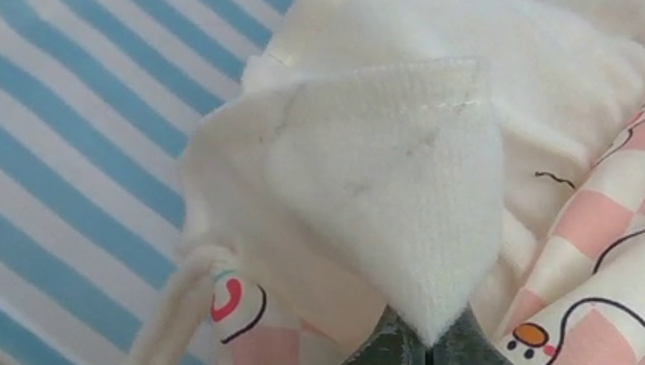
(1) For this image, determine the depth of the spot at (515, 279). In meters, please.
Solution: Its depth is about 0.166 meters.
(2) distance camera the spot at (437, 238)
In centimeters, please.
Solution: I'd say 11.4 centimeters.
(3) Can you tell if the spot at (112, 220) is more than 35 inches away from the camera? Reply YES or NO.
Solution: NO.
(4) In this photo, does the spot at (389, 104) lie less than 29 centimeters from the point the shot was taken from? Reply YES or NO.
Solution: YES.
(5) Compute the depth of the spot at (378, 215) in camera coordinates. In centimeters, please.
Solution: About 11.8 centimeters.
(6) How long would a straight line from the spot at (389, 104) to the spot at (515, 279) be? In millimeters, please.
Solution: Estimated: 71 millimeters.
